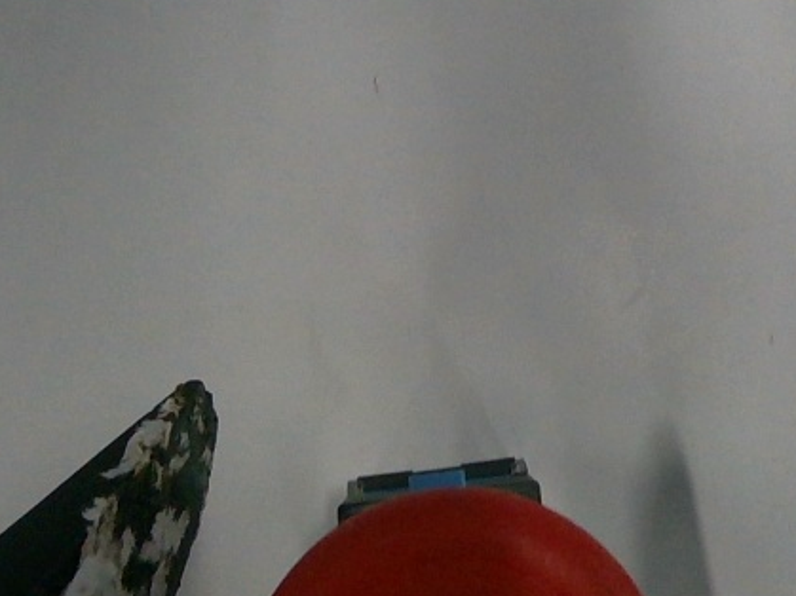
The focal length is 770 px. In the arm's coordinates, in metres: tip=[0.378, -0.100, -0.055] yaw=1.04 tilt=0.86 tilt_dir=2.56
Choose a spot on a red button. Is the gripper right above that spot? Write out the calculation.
Red button: at (458, 585)
Spot straight below the gripper: (515, 422)
Offset right in the picture ≈ -0.011 m
Offset up in the picture ≈ -0.018 m
Picture right, in the arm's axes = (cos(yaw), sin(yaw)) = (cos(1.04), sin(1.04)) = (0.506, 0.862)
Picture up, in the arm's axes = (-sin(yaw), cos(yaw)) = (-0.862, 0.506)
Move = offset right * picture right + offset up * picture up = -0.011 * (0.506, 0.862) + (-0.018) * (-0.862, 0.506) = (0.010, -0.019) m
Target = tip + move = (0.378, -0.100) + (0.010, -0.019) = (0.388, -0.119) m
Distance to move = sqrt(0.010^2 + (-0.019)^2) = 0.021 m
Lined up (within 0.02 m)? 0.021 >= 0.02, so no
